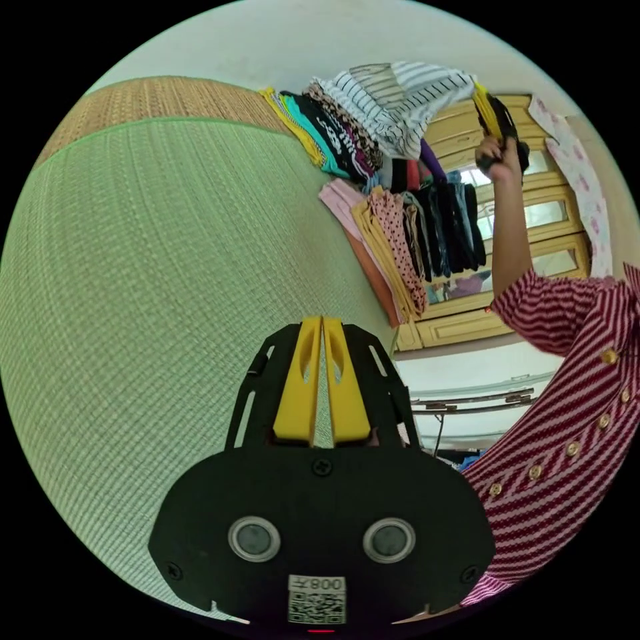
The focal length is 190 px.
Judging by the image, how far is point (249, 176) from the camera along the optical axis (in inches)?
9.29

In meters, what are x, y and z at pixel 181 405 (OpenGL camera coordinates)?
(-0.129, -0.070, -0.132)

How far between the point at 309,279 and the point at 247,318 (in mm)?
139

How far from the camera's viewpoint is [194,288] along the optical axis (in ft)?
0.533

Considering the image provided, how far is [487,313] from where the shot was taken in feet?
3.702

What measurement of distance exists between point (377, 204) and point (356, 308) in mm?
264

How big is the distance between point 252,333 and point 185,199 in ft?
0.610

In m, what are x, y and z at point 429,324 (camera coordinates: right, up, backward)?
(0.878, 0.024, -1.406)

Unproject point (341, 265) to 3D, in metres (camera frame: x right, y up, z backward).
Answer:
(0.039, 0.135, -0.396)

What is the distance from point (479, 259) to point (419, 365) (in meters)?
1.226

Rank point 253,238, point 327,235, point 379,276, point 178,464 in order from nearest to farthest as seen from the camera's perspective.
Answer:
point 178,464 < point 253,238 < point 327,235 < point 379,276

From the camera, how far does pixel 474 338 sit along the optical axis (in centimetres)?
130.8

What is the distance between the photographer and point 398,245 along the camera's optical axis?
1.352ft

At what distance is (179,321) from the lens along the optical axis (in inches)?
5.77

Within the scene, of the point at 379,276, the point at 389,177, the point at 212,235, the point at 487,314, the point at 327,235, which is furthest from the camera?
the point at 487,314

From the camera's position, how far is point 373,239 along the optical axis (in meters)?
0.401

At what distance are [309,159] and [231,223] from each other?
1.247 ft

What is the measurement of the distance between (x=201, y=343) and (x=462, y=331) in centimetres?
171.2

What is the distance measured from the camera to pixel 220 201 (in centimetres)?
19.5

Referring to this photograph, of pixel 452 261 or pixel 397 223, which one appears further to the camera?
pixel 452 261

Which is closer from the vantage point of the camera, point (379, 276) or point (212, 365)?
point (212, 365)

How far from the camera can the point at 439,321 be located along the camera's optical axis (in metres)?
1.339

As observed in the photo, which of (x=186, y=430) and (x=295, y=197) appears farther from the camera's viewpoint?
(x=295, y=197)
